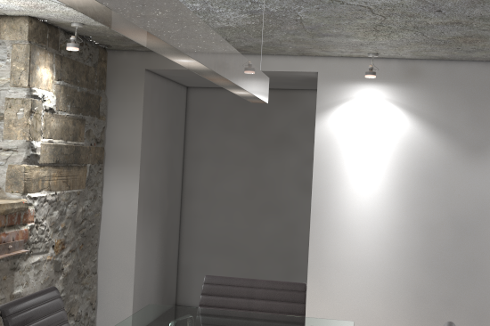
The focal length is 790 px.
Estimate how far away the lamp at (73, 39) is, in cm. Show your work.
Edges: (74, 22), (72, 52)
Actual span ≈ 17.9 cm
Span in the image = √((74 − 72)² + (52 − 22)²) = 30 px
Distance from the camera = focal length × actual span ÷ span in the image = 790 × 17.9 ÷ 30 = 471.4 cm
